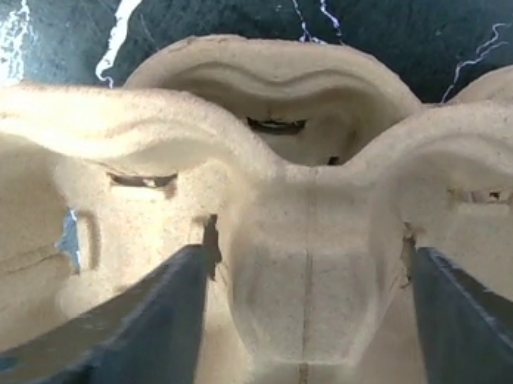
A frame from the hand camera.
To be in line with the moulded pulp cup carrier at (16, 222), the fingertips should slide 8 cm left.
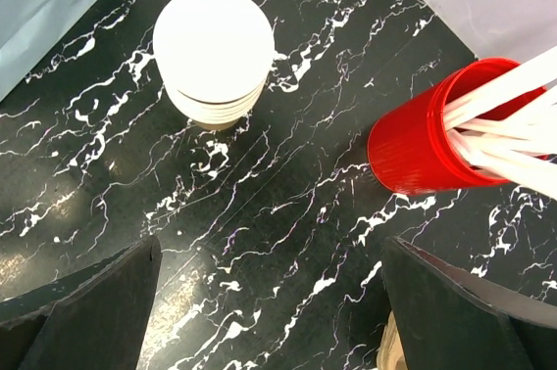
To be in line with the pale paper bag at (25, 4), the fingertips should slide 22 cm left.
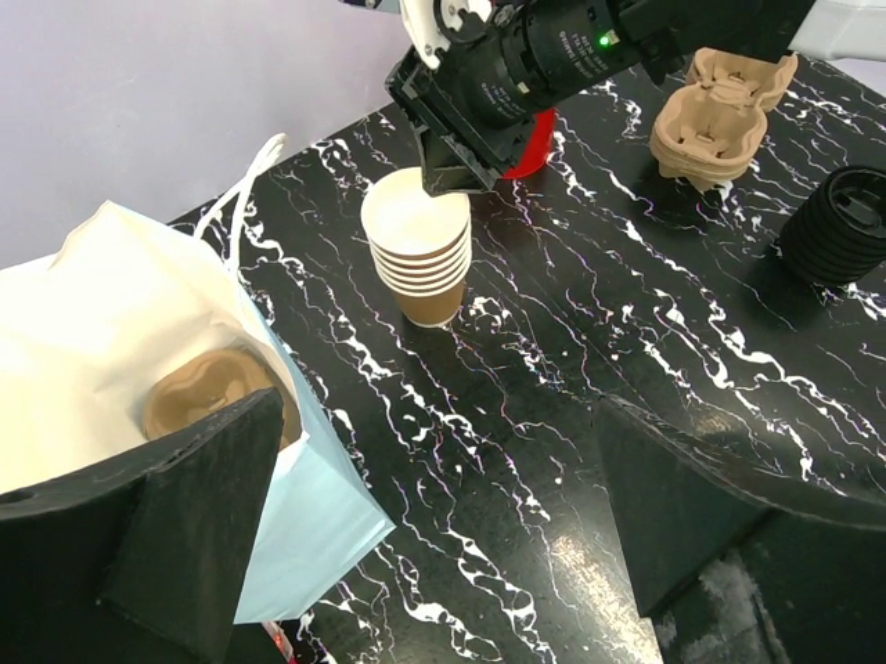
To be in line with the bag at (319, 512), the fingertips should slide 7 cm left.
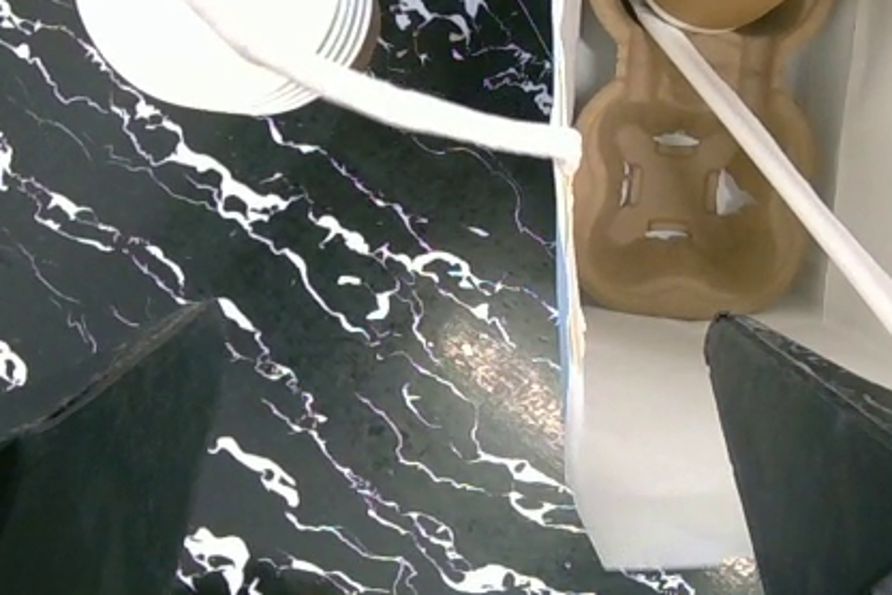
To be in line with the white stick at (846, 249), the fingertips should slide 12 cm right.
